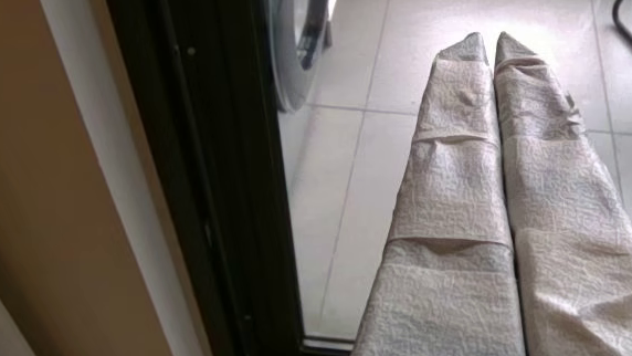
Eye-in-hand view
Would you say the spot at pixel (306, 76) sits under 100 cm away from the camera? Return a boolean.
false
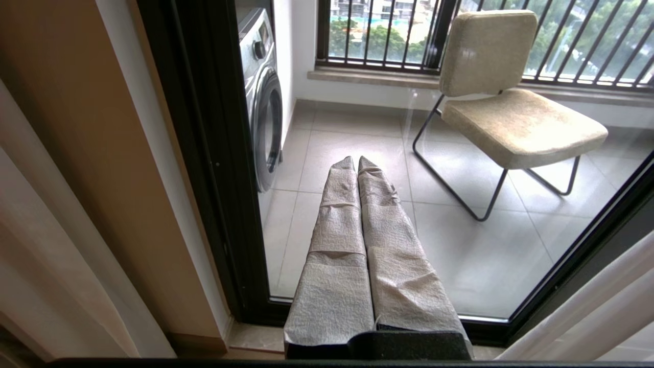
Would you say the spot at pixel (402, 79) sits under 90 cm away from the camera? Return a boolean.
false
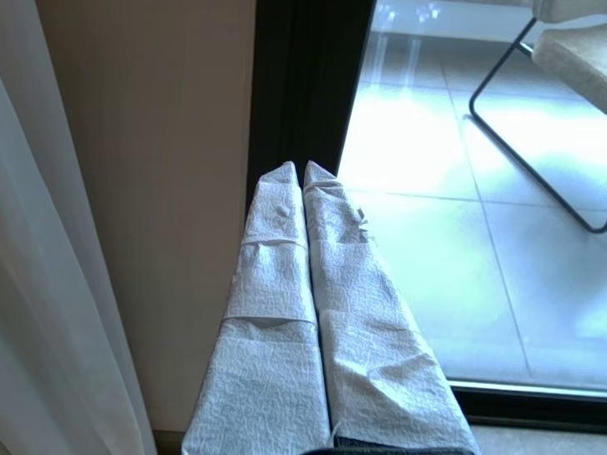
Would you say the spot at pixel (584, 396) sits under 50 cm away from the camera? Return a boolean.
false
